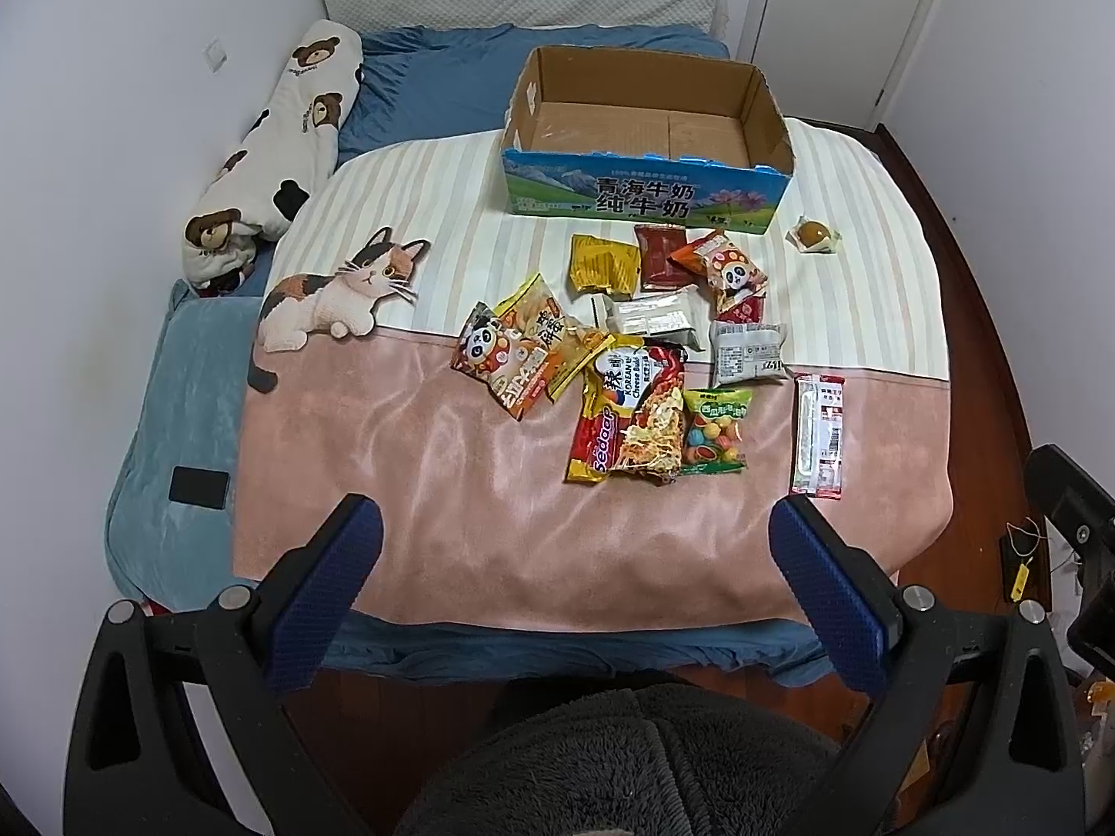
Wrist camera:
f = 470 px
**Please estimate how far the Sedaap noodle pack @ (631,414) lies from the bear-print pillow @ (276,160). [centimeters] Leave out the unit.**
113.5

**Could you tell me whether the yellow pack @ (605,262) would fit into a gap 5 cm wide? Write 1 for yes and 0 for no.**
0

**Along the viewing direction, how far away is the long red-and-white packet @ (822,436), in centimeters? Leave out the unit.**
46.9

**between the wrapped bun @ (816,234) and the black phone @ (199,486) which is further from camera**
black phone

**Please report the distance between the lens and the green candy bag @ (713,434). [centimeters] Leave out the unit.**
47.9

